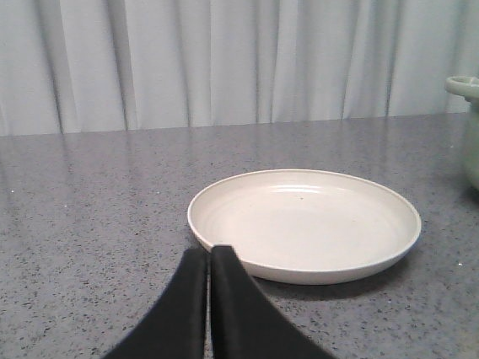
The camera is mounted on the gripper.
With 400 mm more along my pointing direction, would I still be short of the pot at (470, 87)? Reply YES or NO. NO.
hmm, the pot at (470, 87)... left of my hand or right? Right.
